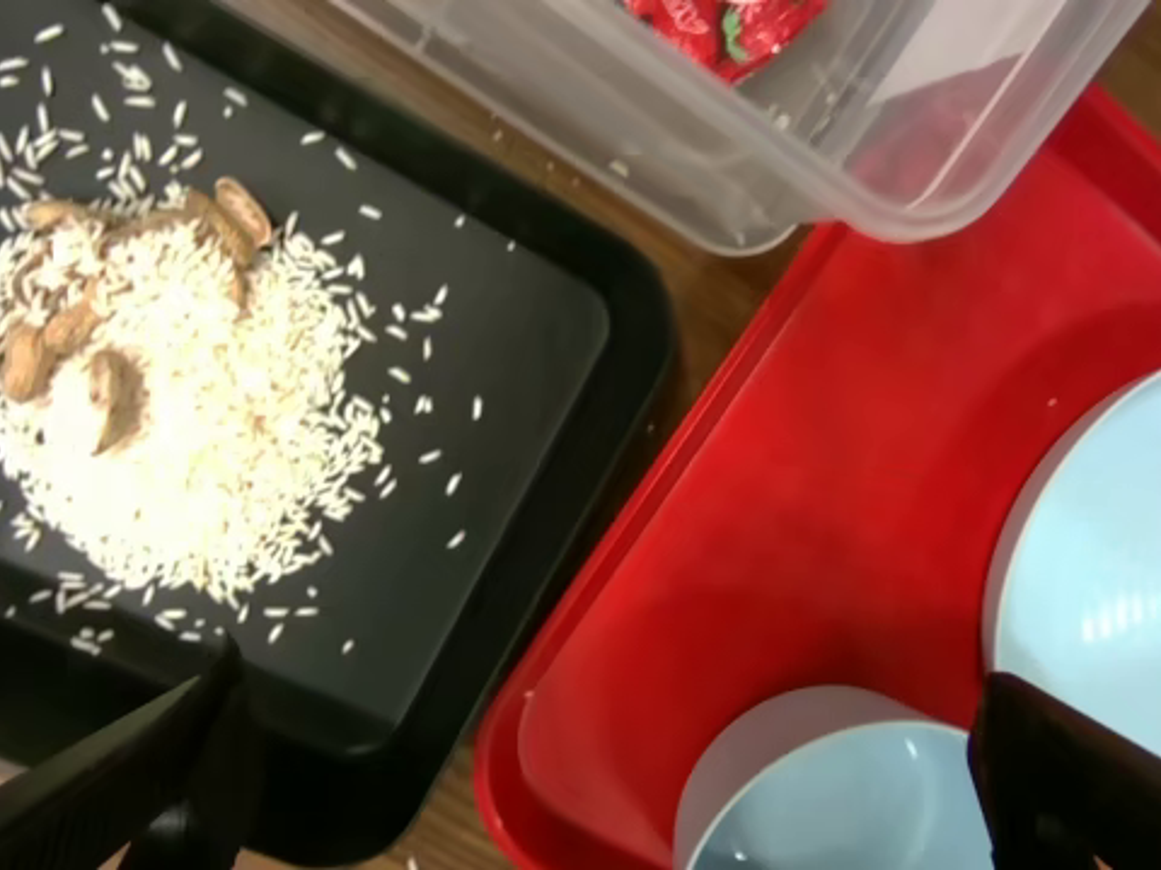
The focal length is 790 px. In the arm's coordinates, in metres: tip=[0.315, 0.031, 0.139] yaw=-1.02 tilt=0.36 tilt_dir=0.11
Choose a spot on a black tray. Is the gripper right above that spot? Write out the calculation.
Black tray: at (557, 341)
Where the gripper would land: (537, 488)
Offset right in the picture ~ 0.006 m
Offset up in the picture ~ 0.043 m
Picture right, in the arm's axes = (cos(yaw), sin(yaw)) = (cos(-1.02), sin(-1.02)) = (0.523, -0.852)
Picture up, in the arm's axes = (-sin(yaw), cos(yaw)) = (0.852, 0.523)
Move = offset right * picture right + offset up * picture up = 0.006 * (0.523, -0.852) + 0.043 * (0.852, 0.523) = (0.040, 0.017) m
New position = tip + move = (0.315, 0.031) + (0.040, 0.017) = (0.355, 0.048) m
Distance to move = sqrt(0.040**2 + 0.017**2) = 0.043 m
Lined up (within 0.02 m)? 0.043 >= 0.02, so no
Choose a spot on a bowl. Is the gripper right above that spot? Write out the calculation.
Bowl: at (826, 789)
Where the gripper would land: (537, 488)
Offset right in the picture ~ 0.099 m
Offset up in the picture ~ -0.111 m
Picture right, in the arm's axes = (cos(yaw), sin(yaw)) = (cos(-1.02), sin(-1.02)) = (0.523, -0.852)
Picture up, in the arm's axes = (-sin(yaw), cos(yaw)) = (0.852, 0.523)
Move = offset right * picture right + offset up * picture up = 0.099 * (0.523, -0.852) + (-0.111) * (0.852, 0.523) = (-0.043, -0.142) m
New position = tip + move = (0.315, 0.031) + (-0.043, -0.142) = (0.272, -0.111) m
Distance to move = sqrt((-0.043)**2 + (-0.142)**2) = 0.148 m
Lined up (within 0.02 m)? 0.148 >= 0.02, so no
